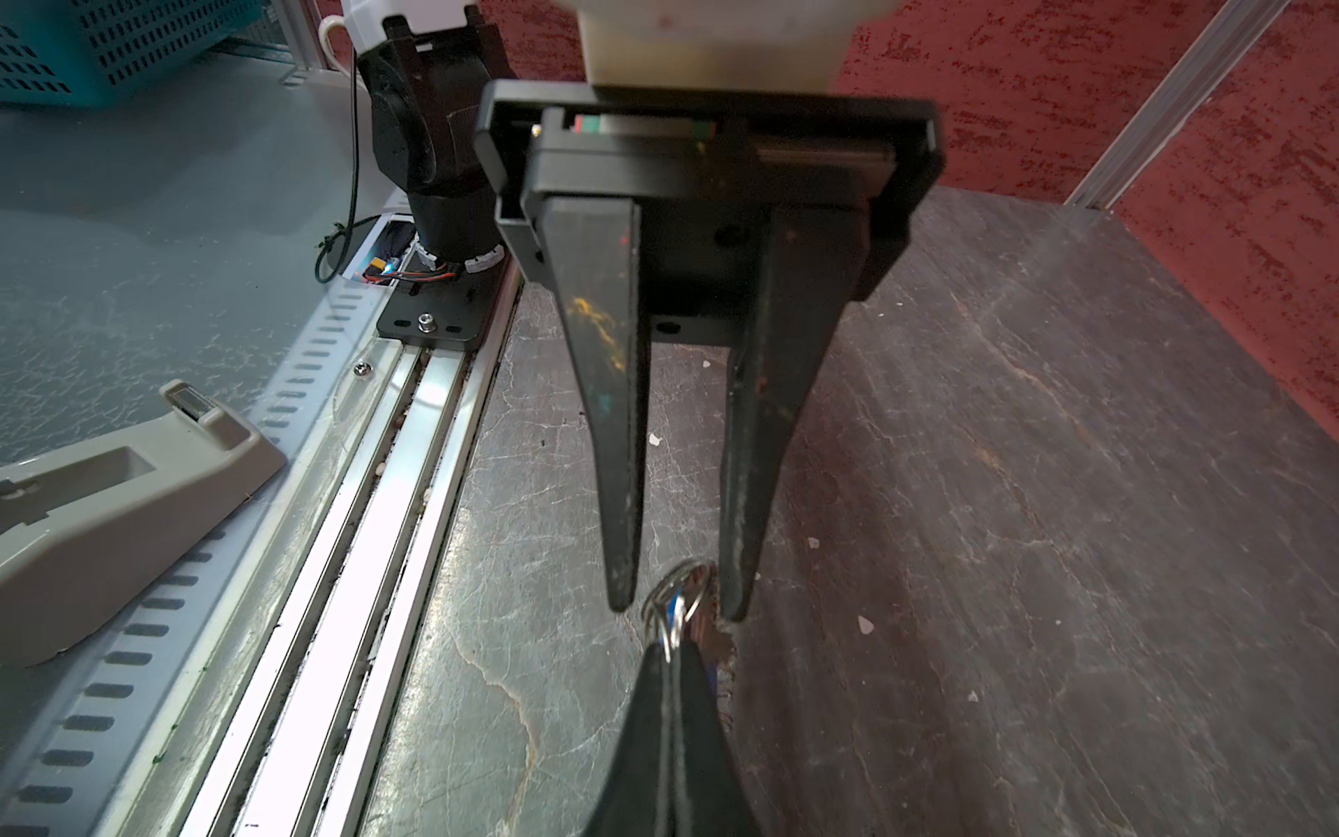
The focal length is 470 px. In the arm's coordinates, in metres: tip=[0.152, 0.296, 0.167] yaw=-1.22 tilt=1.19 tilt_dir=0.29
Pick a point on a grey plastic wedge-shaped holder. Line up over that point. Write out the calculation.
Grey plastic wedge-shaped holder: at (109, 521)
Spot straight below the gripper: (611, 774)
Error right in the picture ≈ -0.223 m
Error up in the picture ≈ 0.073 m
Picture right, in the arm's axes = (cos(yaw), sin(yaw)) = (cos(-1.22), sin(-1.22)) = (0.344, -0.939)
Picture up, in the arm's axes = (-sin(yaw), cos(yaw)) = (0.939, 0.344)
Move = error right * picture right + error up * picture up = -0.223 * (0.344, -0.939) + 0.073 * (0.939, 0.344) = (-0.008, 0.235) m
Target = tip + move = (0.152, 0.296) + (-0.008, 0.235) = (0.144, 0.531) m
Length of the move = sqrt((-0.008)^2 + 0.235^2) = 0.235 m
Lined up before the move (within 0.02 m)? 0.235 >= 0.02, so no
